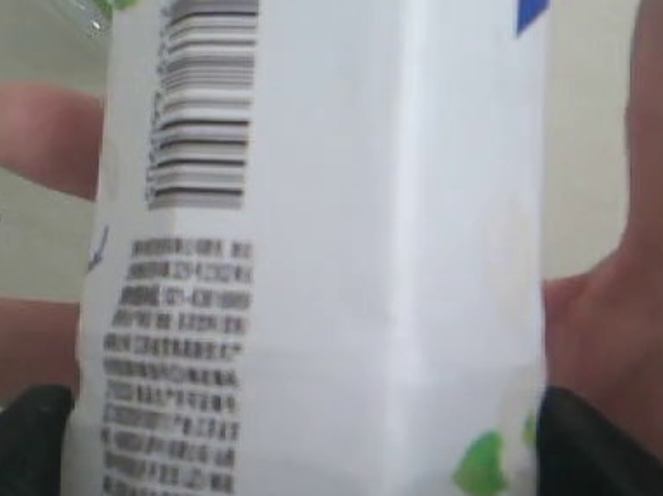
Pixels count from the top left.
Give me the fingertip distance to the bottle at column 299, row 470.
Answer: 4.4 centimetres
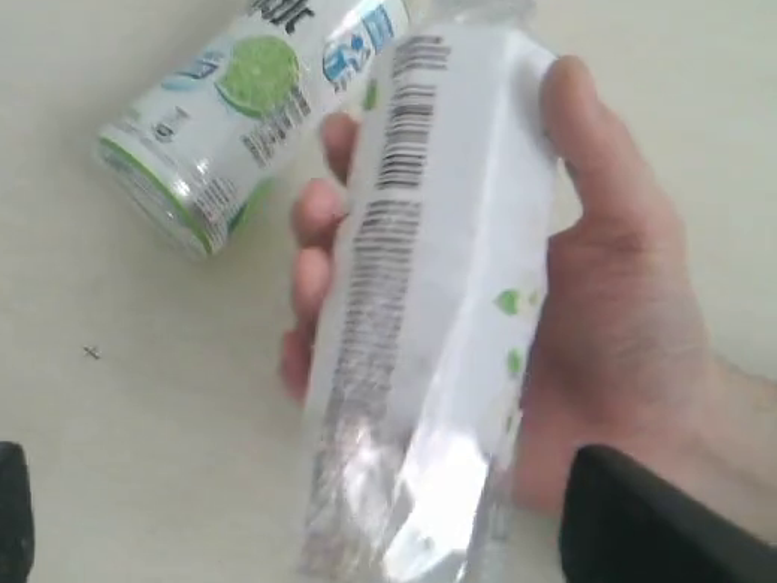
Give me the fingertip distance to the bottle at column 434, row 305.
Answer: 7.2 centimetres
